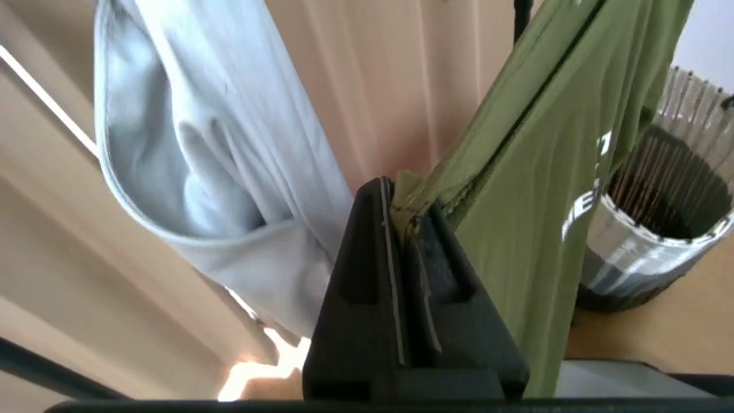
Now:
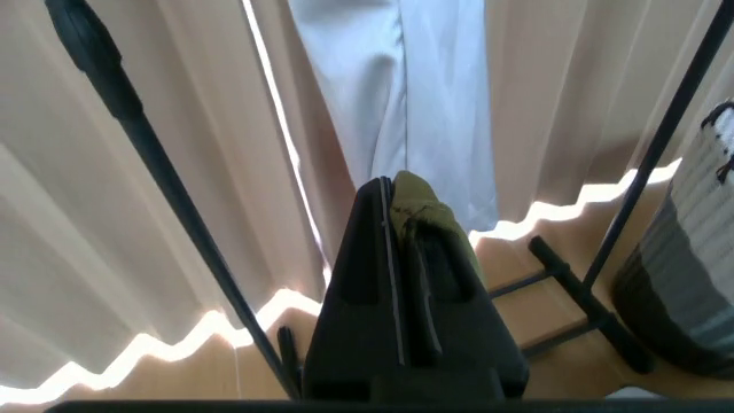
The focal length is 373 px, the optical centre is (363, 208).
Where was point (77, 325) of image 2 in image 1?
out of view
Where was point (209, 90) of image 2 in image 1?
[81, 230]
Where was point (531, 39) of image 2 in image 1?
[381, 82]
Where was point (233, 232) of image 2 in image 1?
[161, 340]
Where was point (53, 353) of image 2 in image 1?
out of view
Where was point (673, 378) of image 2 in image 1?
[592, 322]
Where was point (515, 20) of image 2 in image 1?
[359, 72]
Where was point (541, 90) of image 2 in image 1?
[408, 117]
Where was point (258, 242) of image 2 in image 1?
[192, 337]
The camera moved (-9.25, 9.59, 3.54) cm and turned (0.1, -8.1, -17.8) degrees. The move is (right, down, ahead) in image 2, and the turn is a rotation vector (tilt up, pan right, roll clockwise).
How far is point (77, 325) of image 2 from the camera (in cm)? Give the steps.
In image 1: out of view, so can't triangulate
Depth ≈ 74.4 cm
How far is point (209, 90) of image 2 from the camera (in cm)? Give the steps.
In image 1: (81, 230)
Lens distortion: small
Without the rotation = (81, 230) rotated by (-0.1, 8.1, 17.8) degrees = (162, 157)
Disparity in y = 157 − 90 = 67 px
Pixels from centre = 157 − 208 = -51 px
Depth = (focal length × move down − pixels from centre × move ahead) ÷ disparity = (373 × 9.59 − (-51) × 3.54) ÷ 67 = (3577.07 − (-180.54)) ÷ 67 = 3757.61 ÷ 67 = 56.1 cm
